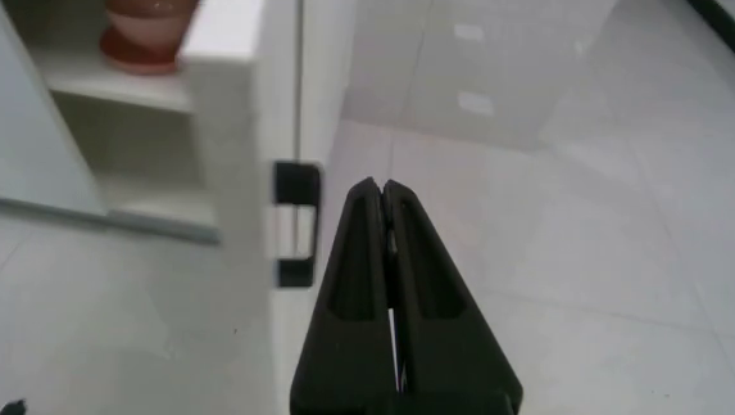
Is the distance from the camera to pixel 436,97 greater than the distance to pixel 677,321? yep
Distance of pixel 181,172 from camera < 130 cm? yep
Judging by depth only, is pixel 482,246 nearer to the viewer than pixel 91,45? nope
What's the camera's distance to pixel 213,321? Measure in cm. It's about 81.4 cm away.
